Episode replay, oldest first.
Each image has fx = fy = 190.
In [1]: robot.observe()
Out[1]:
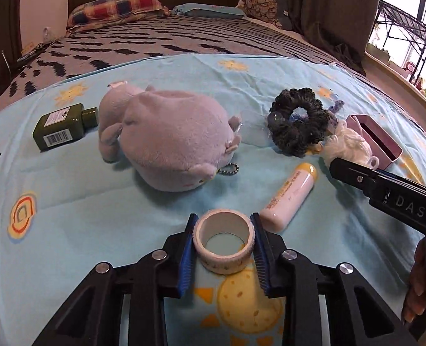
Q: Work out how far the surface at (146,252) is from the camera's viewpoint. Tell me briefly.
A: It's about 10.5 centimetres away.
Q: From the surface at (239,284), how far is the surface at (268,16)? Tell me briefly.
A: I'd say 172.6 centimetres.
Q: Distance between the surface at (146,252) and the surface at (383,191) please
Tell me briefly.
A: Just about 15.3 centimetres.
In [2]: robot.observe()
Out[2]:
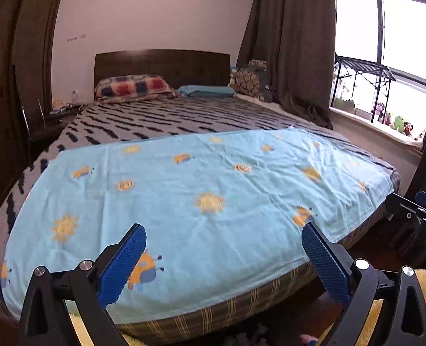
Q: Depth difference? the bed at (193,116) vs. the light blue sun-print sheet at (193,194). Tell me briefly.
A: 60.0 centimetres, approximately.
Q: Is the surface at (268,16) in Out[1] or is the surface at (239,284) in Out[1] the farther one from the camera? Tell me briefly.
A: Probably the surface at (268,16) in Out[1].
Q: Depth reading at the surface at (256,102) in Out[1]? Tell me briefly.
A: The depth is 22.2 centimetres.
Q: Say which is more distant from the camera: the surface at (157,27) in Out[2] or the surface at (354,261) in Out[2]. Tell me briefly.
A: My answer is the surface at (157,27) in Out[2].
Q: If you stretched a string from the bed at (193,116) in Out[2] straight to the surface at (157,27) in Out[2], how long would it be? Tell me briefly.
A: approx 139.8 centimetres
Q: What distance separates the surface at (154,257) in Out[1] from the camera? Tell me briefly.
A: Close to 7.4 centimetres.
